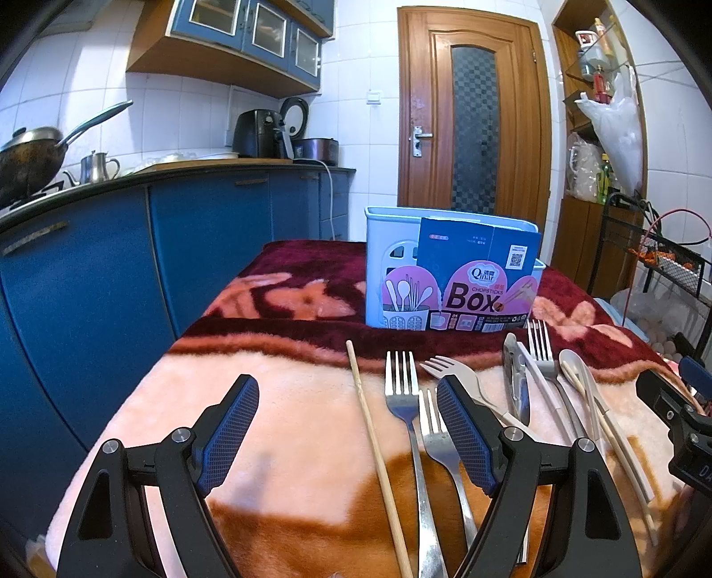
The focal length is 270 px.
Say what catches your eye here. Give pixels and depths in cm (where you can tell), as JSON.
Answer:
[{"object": "knife", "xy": [516, 378], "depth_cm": 18.2}, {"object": "pale blue utensil holder", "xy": [391, 262], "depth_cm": 23.5}, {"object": "beige fork", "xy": [450, 371]}, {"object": "wooden chopstick", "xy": [375, 446], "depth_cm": 14.0}]

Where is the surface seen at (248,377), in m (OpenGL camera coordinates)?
(-0.042, -0.030, -0.104)

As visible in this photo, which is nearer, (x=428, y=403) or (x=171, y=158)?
(x=428, y=403)

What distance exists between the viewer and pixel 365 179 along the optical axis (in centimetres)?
148.4

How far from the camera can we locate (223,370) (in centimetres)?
19.6

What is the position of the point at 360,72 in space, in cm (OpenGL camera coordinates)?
(5.7, 136.5, -118.6)

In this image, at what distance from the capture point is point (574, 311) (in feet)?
1.009

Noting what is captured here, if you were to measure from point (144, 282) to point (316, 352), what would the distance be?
514mm

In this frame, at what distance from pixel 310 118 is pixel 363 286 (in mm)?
1568

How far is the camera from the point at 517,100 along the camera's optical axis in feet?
3.164

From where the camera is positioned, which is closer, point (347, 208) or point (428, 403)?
point (428, 403)

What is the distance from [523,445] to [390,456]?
0.295 feet

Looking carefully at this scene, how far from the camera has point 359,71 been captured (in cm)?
118.5

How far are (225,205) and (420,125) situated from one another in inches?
44.81

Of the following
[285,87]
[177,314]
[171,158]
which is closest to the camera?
[177,314]

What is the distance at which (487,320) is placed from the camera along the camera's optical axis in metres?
0.249

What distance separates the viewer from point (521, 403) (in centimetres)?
15.7

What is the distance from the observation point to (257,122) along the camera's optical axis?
0.949 metres
